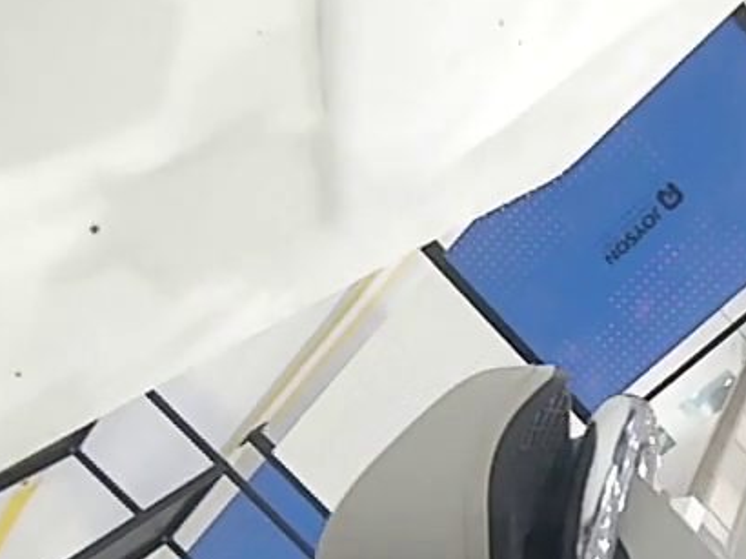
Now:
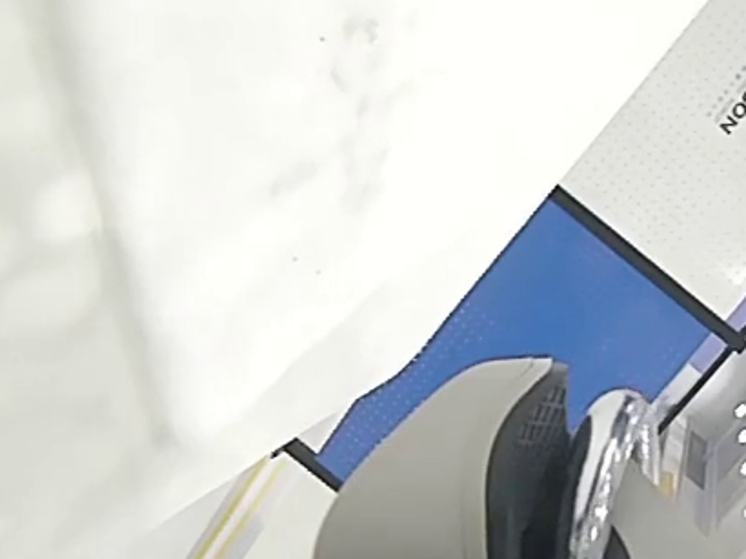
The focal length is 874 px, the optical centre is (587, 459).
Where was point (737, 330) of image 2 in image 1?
out of view
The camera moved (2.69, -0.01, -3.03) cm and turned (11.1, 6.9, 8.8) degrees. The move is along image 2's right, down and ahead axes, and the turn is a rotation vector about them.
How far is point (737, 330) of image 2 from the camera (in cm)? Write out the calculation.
In image 1: out of view, so can't triangulate
Estimated depth ≈ 331.9 cm
